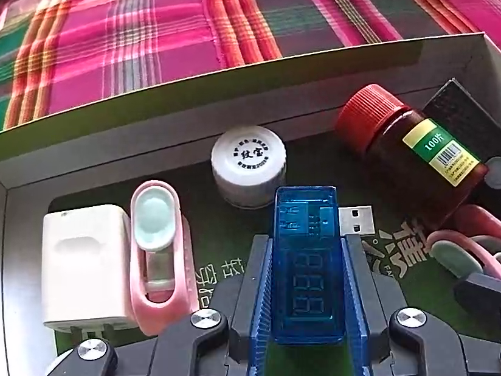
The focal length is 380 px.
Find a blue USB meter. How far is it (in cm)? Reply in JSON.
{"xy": [309, 269], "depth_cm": 11.2}
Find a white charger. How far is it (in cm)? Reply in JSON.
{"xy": [86, 242], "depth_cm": 10.5}
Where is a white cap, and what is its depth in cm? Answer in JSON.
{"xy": [248, 157], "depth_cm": 13.2}
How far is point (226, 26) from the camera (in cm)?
21.0
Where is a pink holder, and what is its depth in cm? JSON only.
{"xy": [471, 220], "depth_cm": 12.7}
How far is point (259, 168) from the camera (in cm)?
12.9
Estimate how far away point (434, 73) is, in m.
0.174
